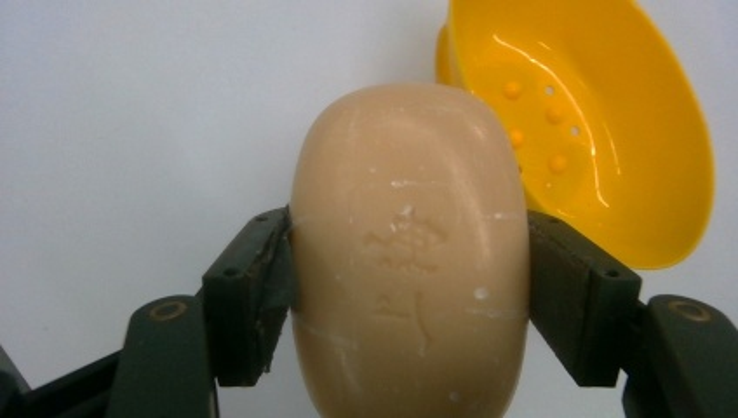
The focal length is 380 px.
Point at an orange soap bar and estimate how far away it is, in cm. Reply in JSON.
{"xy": [408, 237], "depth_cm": 7.3}
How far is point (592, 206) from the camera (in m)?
0.154
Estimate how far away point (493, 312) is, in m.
0.074
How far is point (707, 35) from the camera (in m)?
0.203
